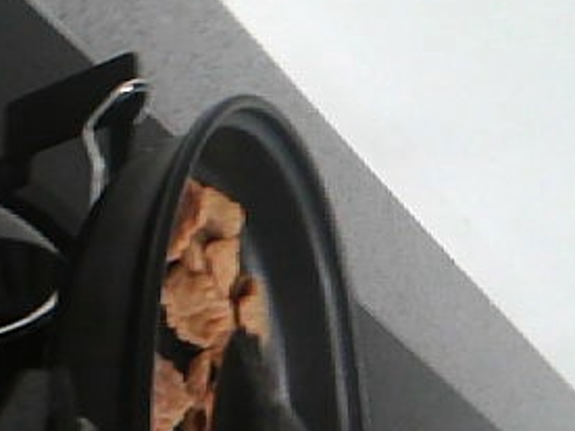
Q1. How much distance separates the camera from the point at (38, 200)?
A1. 32.1cm

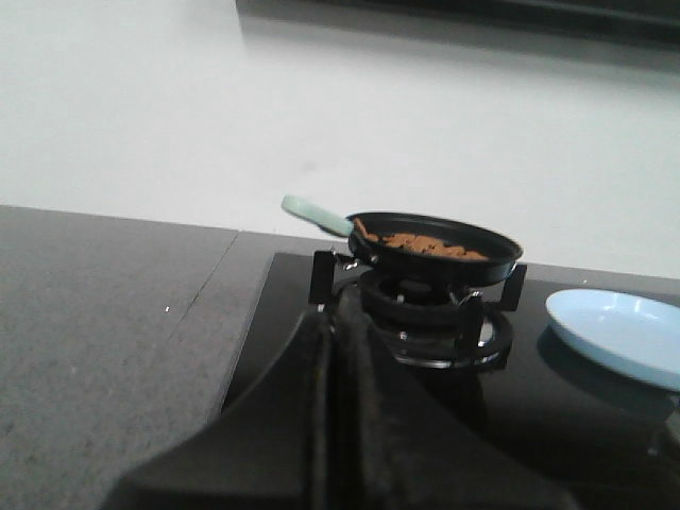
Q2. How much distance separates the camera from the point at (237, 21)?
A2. 67.8cm

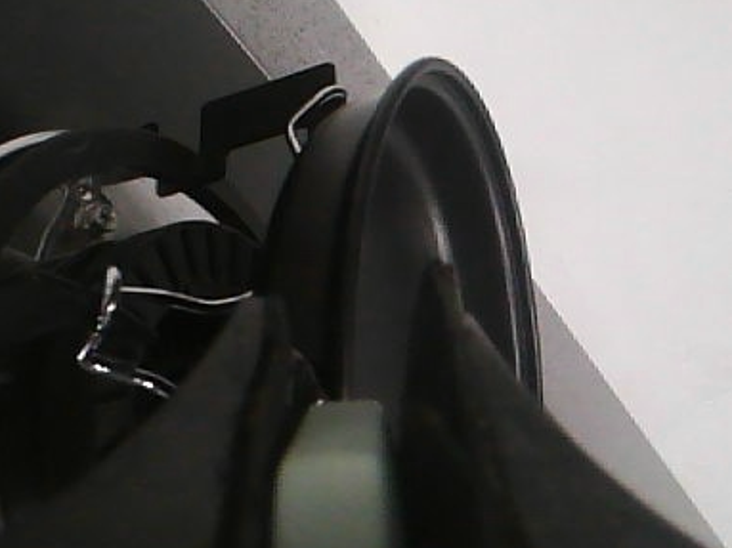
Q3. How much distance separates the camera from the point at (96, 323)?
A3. 18.3cm

